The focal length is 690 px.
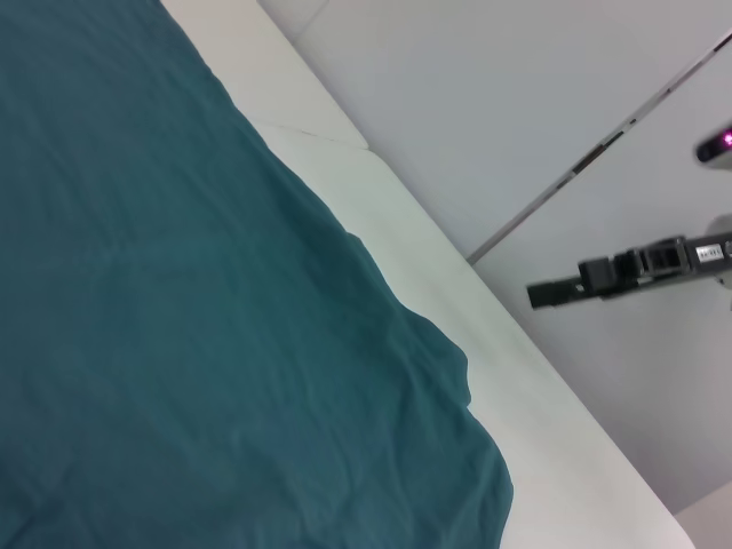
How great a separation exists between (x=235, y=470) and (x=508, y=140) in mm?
591

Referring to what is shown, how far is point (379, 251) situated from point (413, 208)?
195 millimetres

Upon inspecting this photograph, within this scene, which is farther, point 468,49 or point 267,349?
point 468,49

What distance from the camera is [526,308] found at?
0.821m

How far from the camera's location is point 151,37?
58.0cm

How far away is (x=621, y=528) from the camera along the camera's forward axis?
613 millimetres

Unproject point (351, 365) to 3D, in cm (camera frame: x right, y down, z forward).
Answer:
(-0.4, 5.6, 45.2)

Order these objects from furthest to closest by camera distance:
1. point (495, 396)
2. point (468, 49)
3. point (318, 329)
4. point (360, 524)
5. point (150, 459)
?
point (468, 49) → point (495, 396) → point (318, 329) → point (360, 524) → point (150, 459)

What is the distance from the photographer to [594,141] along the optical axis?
2.484ft

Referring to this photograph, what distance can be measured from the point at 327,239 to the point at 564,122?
1.240 feet

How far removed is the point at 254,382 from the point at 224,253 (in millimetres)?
101

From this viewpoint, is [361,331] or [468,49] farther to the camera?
[468,49]

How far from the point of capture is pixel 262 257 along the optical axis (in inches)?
18.26

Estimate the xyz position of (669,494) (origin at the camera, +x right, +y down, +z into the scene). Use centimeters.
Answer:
(34.5, 23.9, 77.9)

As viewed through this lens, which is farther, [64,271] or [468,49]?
[468,49]

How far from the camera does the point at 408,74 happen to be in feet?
2.795

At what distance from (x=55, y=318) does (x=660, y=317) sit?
640 millimetres

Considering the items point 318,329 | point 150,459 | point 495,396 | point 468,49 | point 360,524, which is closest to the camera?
point 150,459

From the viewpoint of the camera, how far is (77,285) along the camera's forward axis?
12.62 inches

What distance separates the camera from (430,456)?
17.30 inches

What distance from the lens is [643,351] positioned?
765 mm

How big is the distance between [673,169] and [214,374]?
22.41 inches

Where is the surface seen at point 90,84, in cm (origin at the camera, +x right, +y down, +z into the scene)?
(-17.4, -12.7, 45.7)
